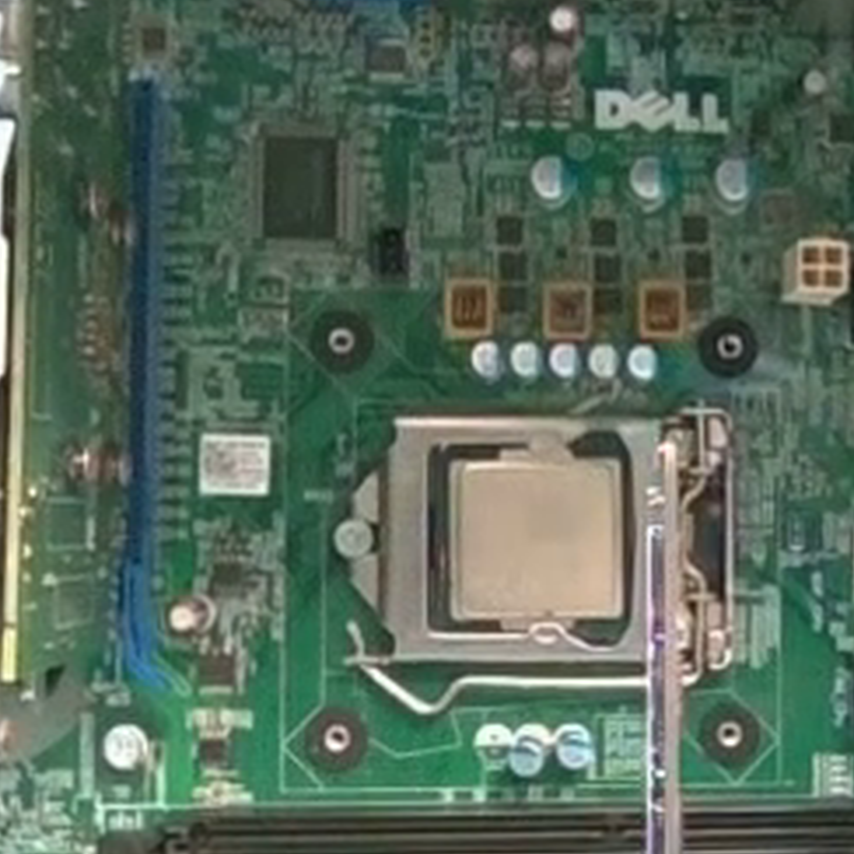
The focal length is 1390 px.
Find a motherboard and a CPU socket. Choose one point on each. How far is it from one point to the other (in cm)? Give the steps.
Motherboard: at (323, 407), depth ~ 26.5 cm
CPU socket: at (502, 565), depth ~ 26.1 cm
Gap across the image ~ 4.5 cm
Depth gap = 26.5 - 26.1 = 0.4 cm
Total distance = sqrt(gap across the image**2 + depth gap**2) = sqrt(4.5**2 + 0.4**2) = 4.5 cm
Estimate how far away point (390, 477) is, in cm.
26.2
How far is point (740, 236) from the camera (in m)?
0.274
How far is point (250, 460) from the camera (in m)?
0.263
